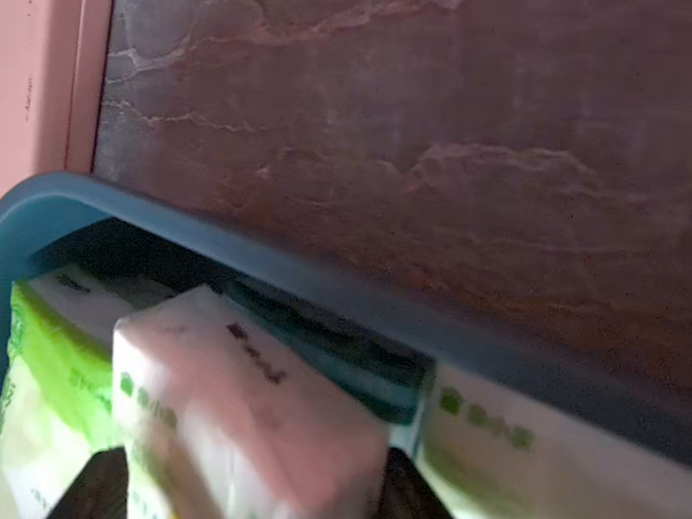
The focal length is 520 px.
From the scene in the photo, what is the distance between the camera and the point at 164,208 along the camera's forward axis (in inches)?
3.74

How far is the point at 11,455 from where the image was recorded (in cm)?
13.2

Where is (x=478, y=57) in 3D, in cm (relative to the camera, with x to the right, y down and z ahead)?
(3.1, -4.7, 13.3)

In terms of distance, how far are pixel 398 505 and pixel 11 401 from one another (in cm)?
10.6

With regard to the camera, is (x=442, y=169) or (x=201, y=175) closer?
(x=442, y=169)

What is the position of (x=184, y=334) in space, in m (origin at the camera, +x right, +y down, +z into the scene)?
(-0.033, 0.014, 0.104)

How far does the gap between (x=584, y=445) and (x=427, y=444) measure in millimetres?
26

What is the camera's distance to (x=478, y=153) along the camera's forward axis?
0.136 metres

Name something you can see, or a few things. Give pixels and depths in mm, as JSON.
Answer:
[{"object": "green tissue packet", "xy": [230, 388], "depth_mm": 95}]

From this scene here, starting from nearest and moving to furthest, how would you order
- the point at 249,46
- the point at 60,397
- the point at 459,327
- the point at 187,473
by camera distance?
the point at 459,327 < the point at 187,473 < the point at 60,397 < the point at 249,46

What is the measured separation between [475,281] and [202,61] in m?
0.108

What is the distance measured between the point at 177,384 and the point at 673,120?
11.1 cm

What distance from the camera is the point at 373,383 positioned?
0.117 metres

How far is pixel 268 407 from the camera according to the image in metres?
0.094

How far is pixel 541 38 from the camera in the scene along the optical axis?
0.127 metres

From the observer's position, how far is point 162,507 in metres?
0.100

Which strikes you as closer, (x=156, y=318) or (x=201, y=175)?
(x=156, y=318)

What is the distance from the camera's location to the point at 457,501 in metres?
0.111
